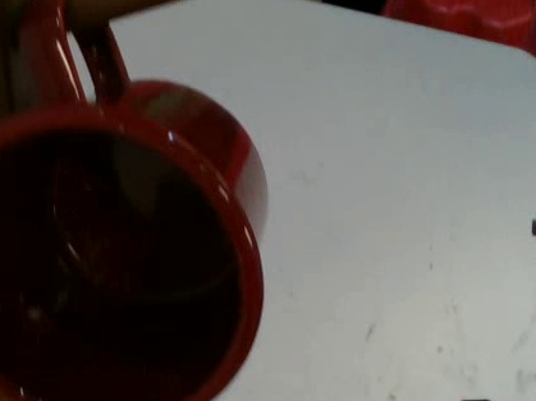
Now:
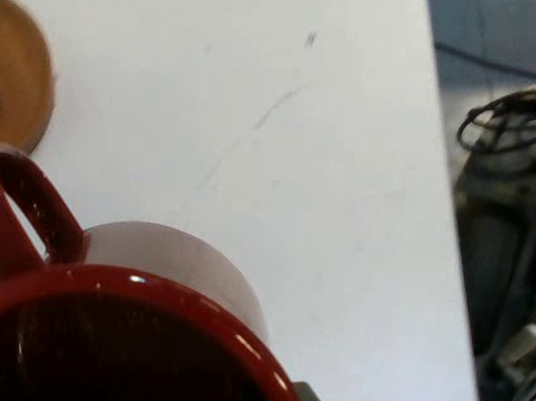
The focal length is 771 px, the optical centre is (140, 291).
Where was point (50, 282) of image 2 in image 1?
moved
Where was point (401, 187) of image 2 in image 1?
out of view
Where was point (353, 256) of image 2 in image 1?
out of view
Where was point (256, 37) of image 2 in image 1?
out of view
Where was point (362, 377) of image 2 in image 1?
out of view
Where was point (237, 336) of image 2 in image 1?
moved
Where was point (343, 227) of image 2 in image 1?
out of view
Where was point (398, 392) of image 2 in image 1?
out of view
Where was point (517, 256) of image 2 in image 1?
out of view
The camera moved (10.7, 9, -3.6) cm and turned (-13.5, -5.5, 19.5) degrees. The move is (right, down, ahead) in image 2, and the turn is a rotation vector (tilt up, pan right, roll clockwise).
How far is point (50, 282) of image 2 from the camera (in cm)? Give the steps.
Same point in image 1: it moved, so can't triangulate
Depth by eye ≈ 14.8 cm
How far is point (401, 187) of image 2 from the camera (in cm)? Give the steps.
Same point in image 1: out of view, so can't triangulate
Depth by eye ≈ 43.5 cm
